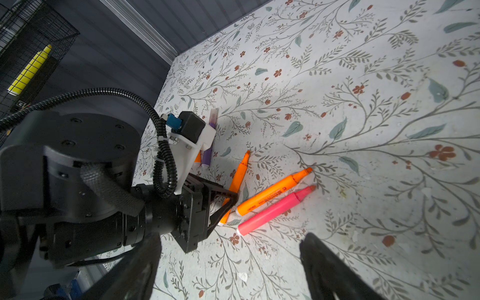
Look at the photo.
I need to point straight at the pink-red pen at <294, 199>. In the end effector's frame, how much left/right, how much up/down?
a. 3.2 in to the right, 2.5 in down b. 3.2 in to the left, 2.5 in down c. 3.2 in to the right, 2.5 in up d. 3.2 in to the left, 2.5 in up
a
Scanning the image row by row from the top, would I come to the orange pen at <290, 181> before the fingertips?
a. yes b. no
a
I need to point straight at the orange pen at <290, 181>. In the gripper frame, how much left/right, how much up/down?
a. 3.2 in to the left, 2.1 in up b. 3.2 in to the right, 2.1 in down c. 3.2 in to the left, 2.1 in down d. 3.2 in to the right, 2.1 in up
b
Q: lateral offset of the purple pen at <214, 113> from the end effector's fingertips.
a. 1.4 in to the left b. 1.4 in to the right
a
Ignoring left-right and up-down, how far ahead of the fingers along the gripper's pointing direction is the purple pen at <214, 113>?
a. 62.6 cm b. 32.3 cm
b
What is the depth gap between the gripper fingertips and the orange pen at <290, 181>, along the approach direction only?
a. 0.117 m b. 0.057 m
a
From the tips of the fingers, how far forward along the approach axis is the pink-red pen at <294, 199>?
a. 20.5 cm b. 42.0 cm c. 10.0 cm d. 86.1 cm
c
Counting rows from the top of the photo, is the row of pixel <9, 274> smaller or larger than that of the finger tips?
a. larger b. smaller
a
